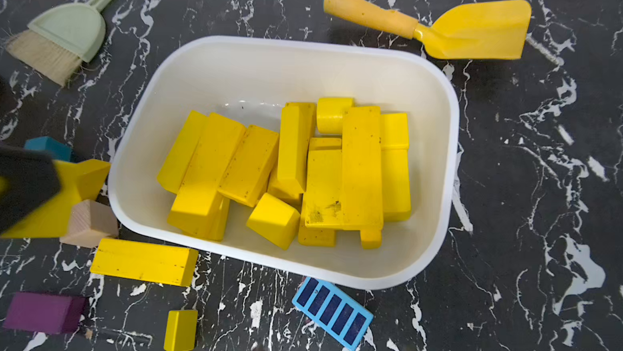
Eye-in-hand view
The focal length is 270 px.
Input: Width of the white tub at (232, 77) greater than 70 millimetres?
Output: yes
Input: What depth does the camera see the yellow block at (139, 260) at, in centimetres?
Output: 23.2 centimetres
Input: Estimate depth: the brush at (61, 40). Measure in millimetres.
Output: 336 millimetres
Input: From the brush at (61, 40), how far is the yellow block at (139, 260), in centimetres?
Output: 31.1 centimetres
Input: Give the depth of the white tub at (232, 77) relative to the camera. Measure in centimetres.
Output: 25.4 centimetres
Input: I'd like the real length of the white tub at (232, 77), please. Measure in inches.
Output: 9.6 inches
